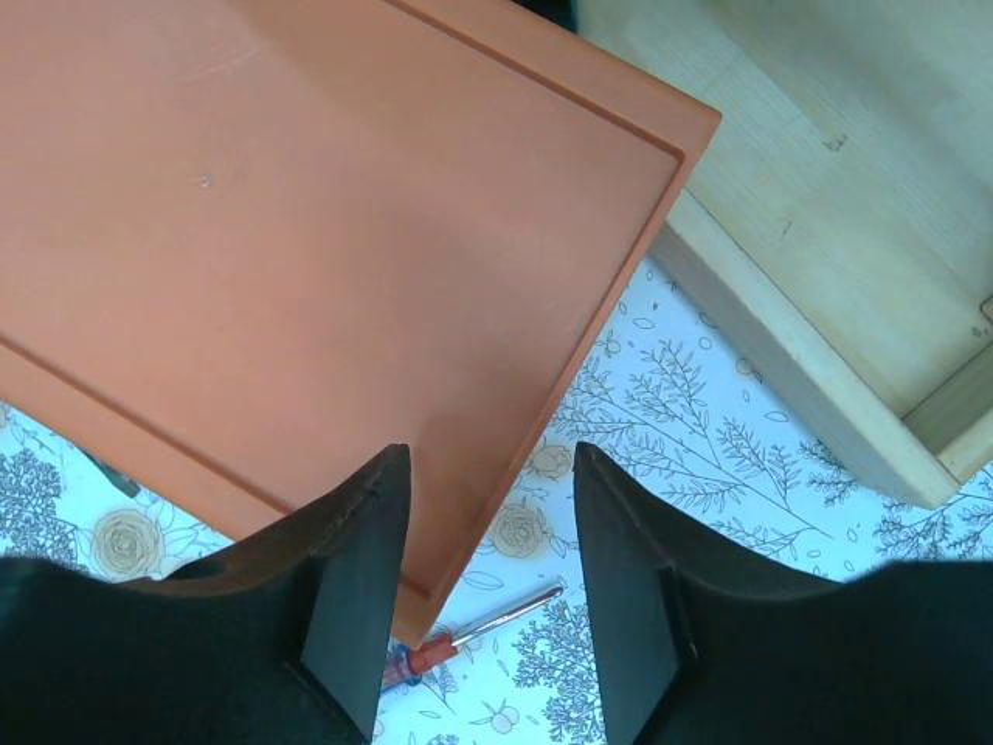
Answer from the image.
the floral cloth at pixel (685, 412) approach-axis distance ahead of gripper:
10.1 cm
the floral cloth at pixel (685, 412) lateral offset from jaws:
9.4 cm right
